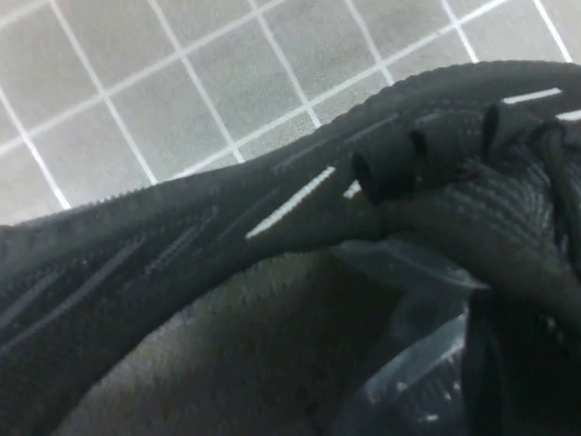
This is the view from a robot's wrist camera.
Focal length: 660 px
Measured from the camera, the surface at (19,13) is 29.2 centimetres away.
The depth of the surface at (335,43) is 30.6 centimetres.
Judging by eye, the surface at (572,8) is 31.8 centimetres from the camera.
